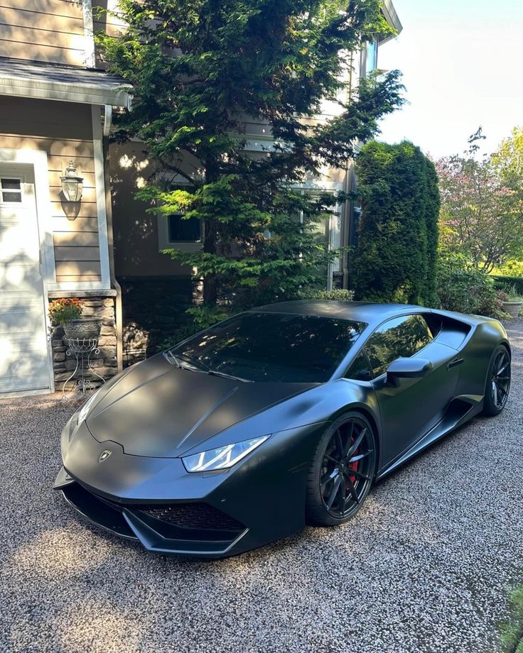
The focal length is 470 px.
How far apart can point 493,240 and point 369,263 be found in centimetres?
592

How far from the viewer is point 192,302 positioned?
24.5 feet

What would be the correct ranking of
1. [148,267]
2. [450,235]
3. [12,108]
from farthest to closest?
[450,235]
[148,267]
[12,108]

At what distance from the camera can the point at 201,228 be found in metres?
7.47

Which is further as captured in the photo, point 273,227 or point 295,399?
point 273,227

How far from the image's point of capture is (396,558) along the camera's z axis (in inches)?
91.6

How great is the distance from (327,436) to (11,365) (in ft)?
13.4

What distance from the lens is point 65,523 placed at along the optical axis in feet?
8.59

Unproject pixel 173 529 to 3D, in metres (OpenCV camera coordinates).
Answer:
(-0.40, 0.91, 2.10)

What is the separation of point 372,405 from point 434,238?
22.1 ft

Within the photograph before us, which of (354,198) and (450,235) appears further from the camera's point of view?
(450,235)

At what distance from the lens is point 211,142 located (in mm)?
5168

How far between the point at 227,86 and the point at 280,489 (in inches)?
173

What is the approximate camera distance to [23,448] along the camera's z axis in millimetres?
3660

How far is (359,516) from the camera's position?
270 cm

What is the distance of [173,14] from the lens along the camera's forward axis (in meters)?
5.09

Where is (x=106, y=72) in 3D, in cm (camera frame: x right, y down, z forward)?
(-178, -291, 538)

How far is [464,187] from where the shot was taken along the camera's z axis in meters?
12.0

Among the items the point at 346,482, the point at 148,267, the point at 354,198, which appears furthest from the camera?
the point at 148,267

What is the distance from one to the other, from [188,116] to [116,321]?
7.86ft

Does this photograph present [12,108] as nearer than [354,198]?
Yes

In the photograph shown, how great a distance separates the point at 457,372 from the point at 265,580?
2.28 metres

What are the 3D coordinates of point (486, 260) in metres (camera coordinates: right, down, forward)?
(6.08, -1.78, 12.72)
